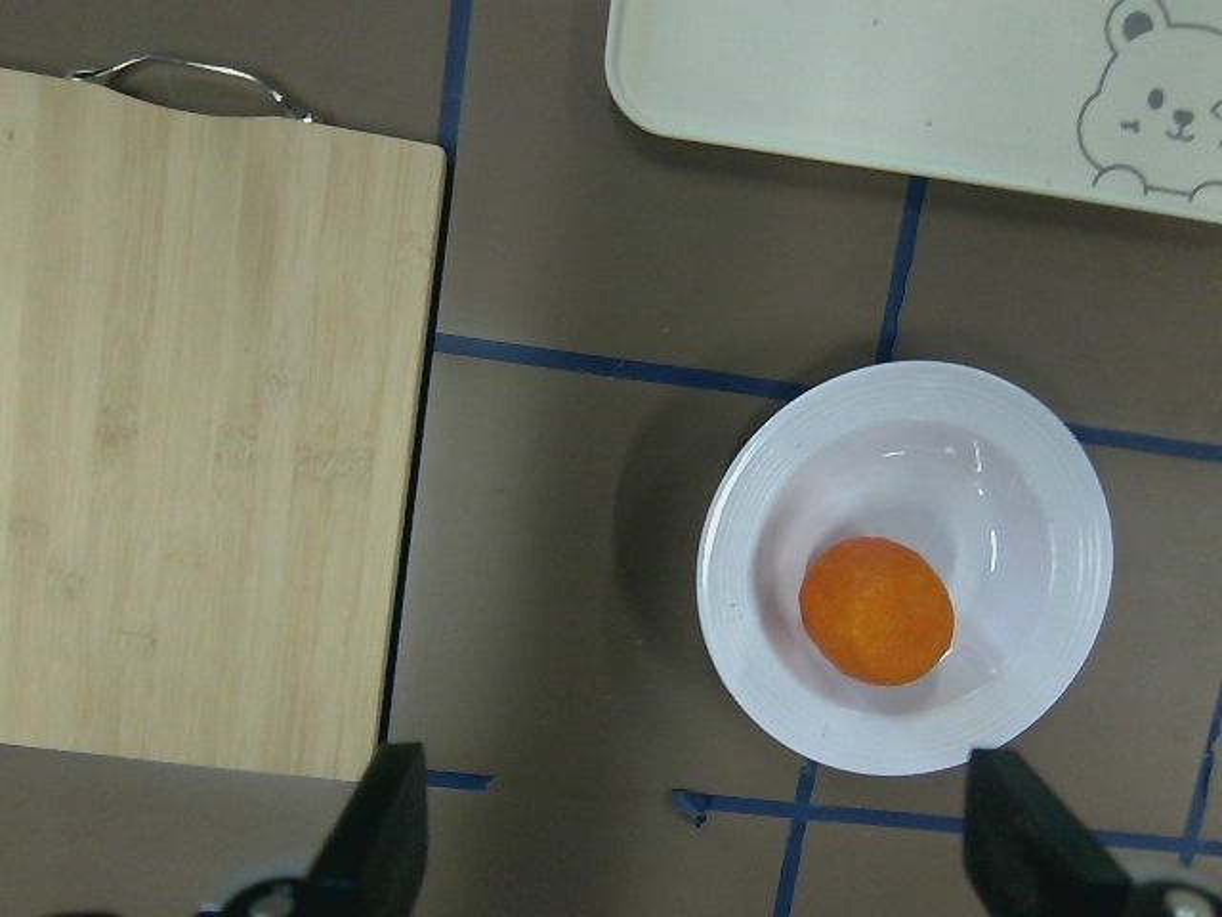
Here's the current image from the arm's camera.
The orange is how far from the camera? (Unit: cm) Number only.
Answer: 42.4
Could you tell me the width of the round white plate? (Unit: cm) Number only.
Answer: 21.9
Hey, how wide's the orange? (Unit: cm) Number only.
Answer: 7.5
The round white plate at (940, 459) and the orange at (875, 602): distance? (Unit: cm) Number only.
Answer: 9.5
